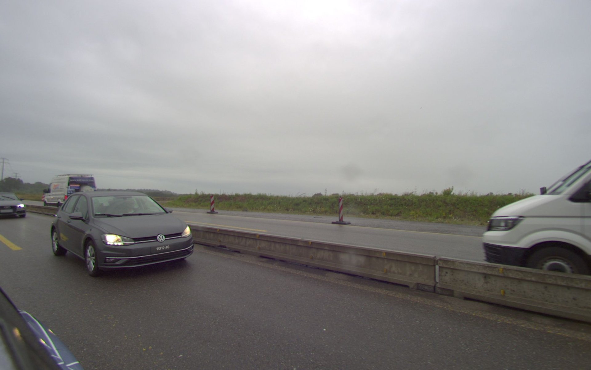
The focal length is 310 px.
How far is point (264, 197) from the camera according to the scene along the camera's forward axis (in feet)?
101

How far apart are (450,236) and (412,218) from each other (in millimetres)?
7451

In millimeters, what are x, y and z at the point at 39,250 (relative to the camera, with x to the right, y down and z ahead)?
(-6316, 1623, 7728)

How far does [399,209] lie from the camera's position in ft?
67.1

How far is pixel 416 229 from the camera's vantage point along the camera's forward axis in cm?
1187

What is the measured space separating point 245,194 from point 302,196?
6.36 metres

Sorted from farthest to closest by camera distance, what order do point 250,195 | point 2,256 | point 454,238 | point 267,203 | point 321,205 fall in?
point 250,195 > point 267,203 > point 321,205 > point 454,238 > point 2,256

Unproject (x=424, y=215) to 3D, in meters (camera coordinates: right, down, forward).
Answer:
(8.13, 1.88, 18.78)

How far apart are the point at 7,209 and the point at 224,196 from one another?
2021cm

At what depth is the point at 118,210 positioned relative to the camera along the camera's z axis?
7.65 metres

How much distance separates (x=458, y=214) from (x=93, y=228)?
18.1 meters

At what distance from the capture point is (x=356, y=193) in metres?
23.8

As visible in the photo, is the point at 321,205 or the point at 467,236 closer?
the point at 467,236

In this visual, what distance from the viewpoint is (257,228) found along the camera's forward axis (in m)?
12.7

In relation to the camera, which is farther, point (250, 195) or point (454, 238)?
point (250, 195)

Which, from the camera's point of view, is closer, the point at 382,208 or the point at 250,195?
the point at 382,208

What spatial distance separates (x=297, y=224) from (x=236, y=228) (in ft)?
9.84

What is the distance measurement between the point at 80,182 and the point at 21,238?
34.9 feet

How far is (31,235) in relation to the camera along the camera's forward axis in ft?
34.0

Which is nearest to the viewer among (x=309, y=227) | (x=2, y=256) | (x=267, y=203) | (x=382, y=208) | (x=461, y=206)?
(x=2, y=256)

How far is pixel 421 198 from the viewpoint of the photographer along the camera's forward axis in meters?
20.9

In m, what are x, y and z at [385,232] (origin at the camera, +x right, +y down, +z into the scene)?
(3.48, 1.72, 11.28)

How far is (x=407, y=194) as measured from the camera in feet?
81.2
